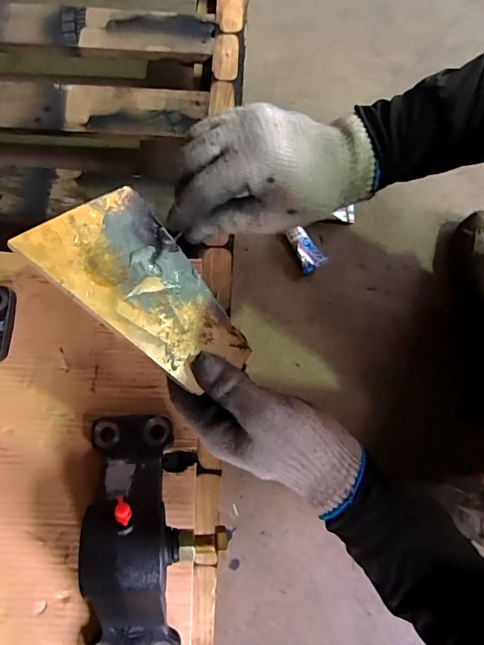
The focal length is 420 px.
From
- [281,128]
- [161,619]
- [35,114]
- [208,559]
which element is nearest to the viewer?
[281,128]

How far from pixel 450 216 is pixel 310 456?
0.52 metres

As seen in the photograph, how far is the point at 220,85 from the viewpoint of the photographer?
549 mm

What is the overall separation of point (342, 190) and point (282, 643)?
1.688ft

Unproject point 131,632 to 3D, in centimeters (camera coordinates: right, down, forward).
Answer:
(-10.2, 27.6, 36.7)

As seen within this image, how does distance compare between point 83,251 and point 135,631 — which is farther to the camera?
point 135,631

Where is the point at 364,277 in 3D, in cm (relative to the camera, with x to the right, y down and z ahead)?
(17.1, -6.6, 63.6)

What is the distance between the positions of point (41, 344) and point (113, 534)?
217 millimetres

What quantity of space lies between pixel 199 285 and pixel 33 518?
0.936 feet

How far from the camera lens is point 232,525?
0.53 metres

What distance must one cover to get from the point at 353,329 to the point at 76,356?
38.3cm

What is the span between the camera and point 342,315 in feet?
2.04

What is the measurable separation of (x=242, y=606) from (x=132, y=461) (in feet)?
0.85

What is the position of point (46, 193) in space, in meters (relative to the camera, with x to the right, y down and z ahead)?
(-0.243, -0.160, 0.480)

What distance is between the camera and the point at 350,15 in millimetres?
746

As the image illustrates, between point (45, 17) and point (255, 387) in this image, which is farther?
point (45, 17)

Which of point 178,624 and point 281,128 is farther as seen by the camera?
point 178,624

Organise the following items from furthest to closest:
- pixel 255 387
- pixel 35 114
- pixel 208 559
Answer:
pixel 35 114 > pixel 208 559 > pixel 255 387

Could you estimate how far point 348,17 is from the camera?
74.6cm

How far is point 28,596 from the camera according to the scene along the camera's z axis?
0.38m

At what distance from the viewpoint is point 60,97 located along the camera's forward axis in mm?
510

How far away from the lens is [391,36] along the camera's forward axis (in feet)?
2.46

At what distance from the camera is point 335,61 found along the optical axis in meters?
0.72
